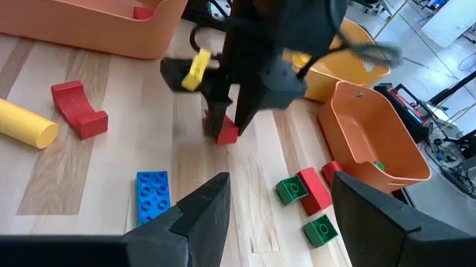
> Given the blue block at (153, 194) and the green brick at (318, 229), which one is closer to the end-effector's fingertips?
The blue block.
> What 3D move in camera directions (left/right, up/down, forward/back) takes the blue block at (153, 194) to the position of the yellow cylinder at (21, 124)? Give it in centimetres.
Left 11.7 centimetres, then up 7.3 centimetres, then back 2.6 centimetres.
